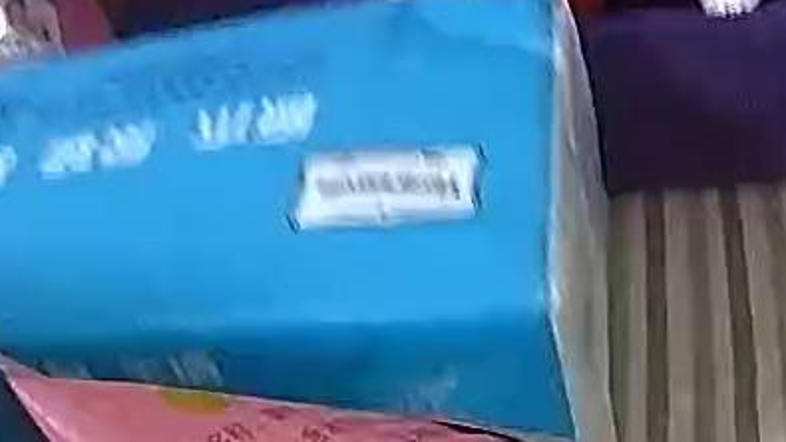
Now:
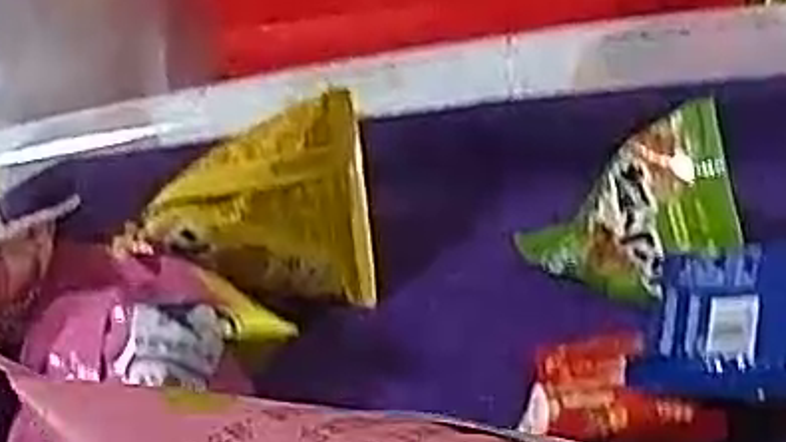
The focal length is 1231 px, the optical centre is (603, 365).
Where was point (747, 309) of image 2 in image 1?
out of view
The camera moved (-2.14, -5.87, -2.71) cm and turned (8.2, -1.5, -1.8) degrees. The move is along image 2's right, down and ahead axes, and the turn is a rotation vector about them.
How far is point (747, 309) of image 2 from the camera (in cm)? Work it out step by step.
Match in image 1: out of view, so can't triangulate
Estimated depth ≈ 30.7 cm
